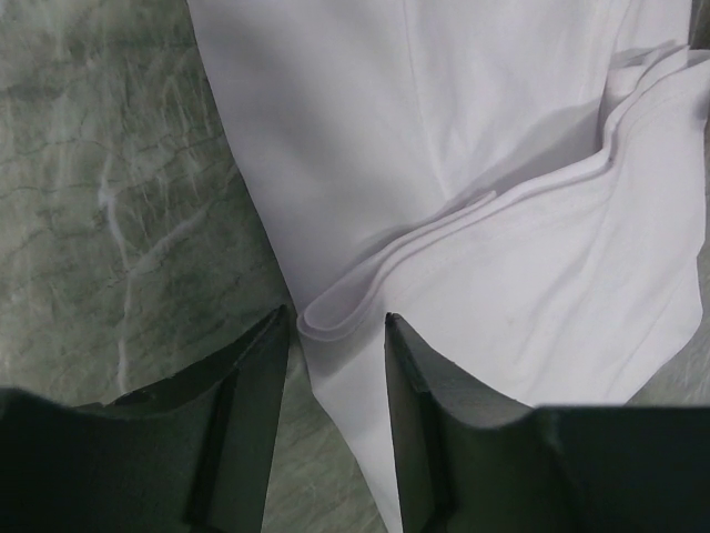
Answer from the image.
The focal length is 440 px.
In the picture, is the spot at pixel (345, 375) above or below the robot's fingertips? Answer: The spot at pixel (345, 375) appears below the robot's fingertips in the picture.
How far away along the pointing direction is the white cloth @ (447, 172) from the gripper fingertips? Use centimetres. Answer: 5.6 cm in the pointing direction.
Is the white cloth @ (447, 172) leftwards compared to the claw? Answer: No.
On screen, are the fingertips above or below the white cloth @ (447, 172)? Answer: The fingertips appear below the white cloth @ (447, 172) in the image.
